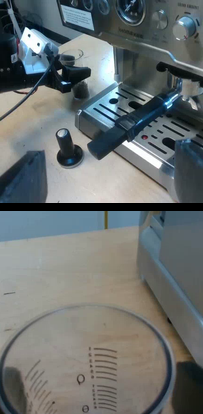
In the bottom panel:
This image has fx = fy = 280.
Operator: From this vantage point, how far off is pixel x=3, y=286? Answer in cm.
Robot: 32.1
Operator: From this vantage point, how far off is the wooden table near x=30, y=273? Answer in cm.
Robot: 34.2
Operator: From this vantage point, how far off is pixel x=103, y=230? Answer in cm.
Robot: 43.0
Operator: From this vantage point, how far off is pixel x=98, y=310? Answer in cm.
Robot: 10.2
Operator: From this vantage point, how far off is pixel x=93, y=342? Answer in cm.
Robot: 10.9
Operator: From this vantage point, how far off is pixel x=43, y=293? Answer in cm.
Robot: 30.9
